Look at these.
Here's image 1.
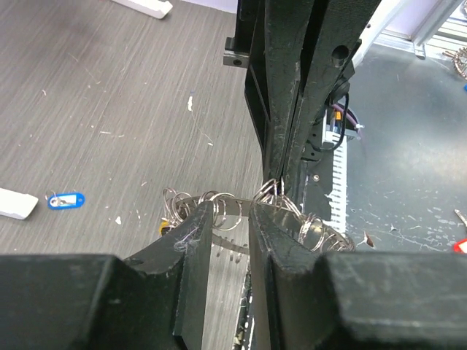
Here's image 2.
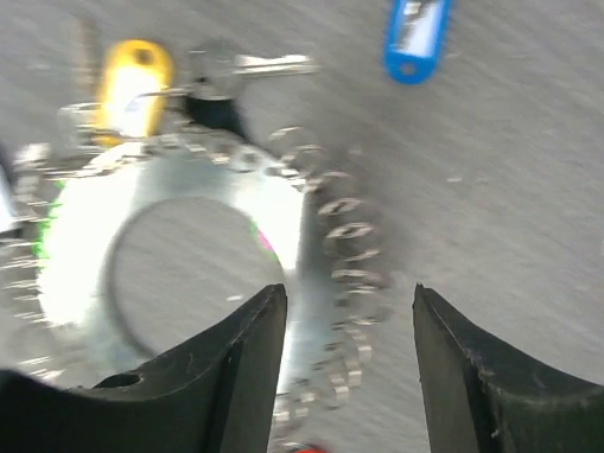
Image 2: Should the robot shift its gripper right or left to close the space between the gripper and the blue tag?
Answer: right
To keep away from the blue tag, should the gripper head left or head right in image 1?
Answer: right
